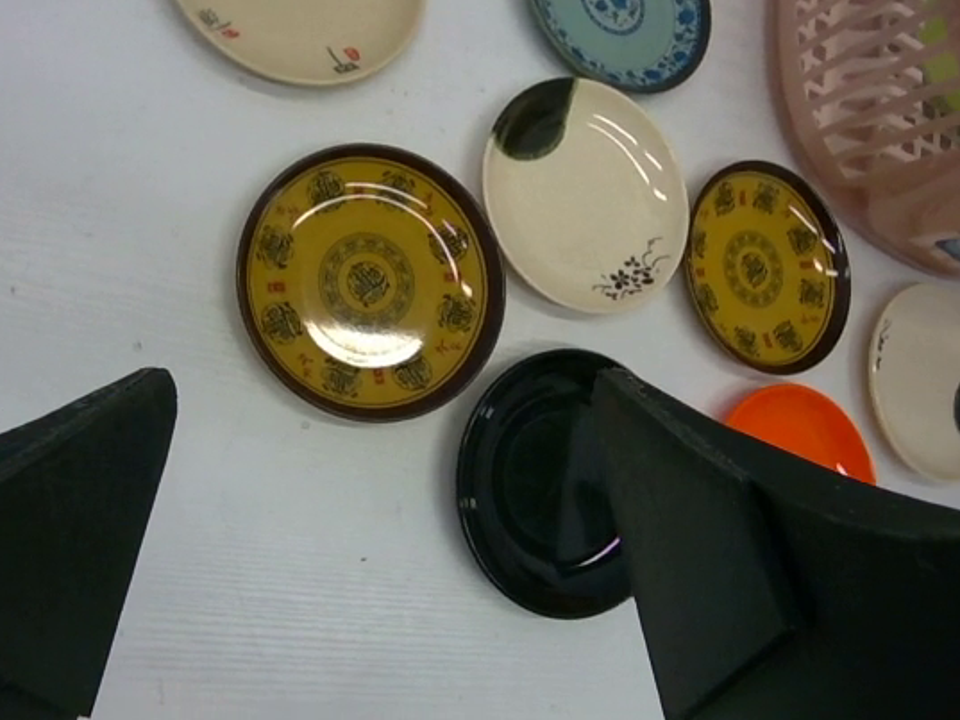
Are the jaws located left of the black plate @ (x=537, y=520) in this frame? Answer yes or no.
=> Yes.
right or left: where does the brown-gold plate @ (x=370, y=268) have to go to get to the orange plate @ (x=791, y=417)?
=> Right.
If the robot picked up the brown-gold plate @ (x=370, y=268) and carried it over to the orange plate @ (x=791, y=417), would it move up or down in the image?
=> Down.
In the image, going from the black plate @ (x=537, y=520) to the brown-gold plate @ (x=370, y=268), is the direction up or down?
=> Up.
